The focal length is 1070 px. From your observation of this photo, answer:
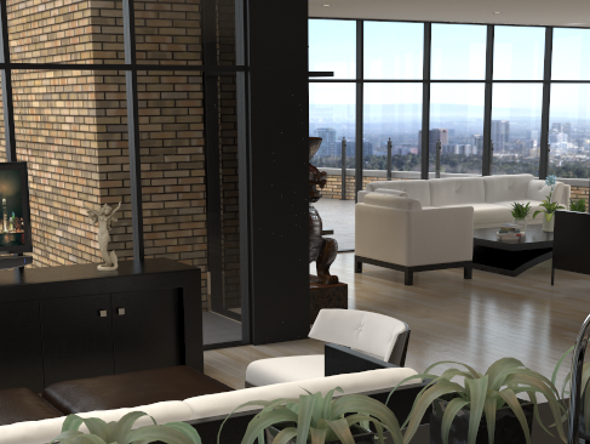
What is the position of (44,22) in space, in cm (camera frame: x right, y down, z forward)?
(-163, -128, 718)

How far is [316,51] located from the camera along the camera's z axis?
12771 millimetres

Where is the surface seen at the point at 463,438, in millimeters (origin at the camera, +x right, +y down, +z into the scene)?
(326, 417, 2034)

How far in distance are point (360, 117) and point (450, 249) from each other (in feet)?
9.16

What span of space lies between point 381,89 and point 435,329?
527cm

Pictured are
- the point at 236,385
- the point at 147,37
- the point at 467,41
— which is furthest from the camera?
the point at 467,41

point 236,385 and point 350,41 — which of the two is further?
point 350,41

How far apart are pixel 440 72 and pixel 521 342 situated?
6.23 meters

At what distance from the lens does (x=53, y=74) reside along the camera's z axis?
285 inches

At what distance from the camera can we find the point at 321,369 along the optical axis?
5.45m

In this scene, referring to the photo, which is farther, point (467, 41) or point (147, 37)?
point (467, 41)

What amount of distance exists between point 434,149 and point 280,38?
240 inches

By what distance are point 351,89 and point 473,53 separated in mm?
1861

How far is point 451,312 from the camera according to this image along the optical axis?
9.29 m

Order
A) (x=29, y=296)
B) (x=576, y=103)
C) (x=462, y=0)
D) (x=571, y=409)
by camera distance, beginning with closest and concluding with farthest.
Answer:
(x=571, y=409)
(x=29, y=296)
(x=462, y=0)
(x=576, y=103)

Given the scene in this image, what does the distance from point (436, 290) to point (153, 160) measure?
3797 mm

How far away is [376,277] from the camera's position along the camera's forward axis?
1123 cm

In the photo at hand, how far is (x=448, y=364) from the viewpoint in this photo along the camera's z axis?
7.41 m

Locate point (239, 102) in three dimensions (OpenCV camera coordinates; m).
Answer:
(-0.40, -0.85, 7.92)

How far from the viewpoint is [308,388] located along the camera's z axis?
3.82 meters

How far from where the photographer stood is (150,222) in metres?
7.66

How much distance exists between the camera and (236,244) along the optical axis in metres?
8.01

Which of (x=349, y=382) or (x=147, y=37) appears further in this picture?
(x=147, y=37)
